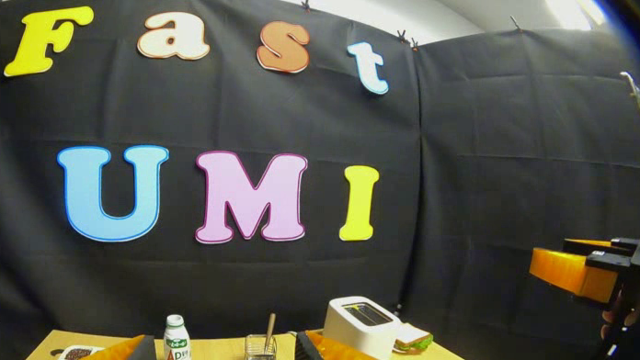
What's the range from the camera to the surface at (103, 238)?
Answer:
66.9 cm
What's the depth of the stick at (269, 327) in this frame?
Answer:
64.6 cm
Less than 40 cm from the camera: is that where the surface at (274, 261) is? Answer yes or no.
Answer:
no
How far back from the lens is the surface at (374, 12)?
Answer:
139.3 cm
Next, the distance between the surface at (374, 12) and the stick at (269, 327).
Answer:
171.0 cm
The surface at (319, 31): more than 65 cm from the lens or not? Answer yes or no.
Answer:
yes
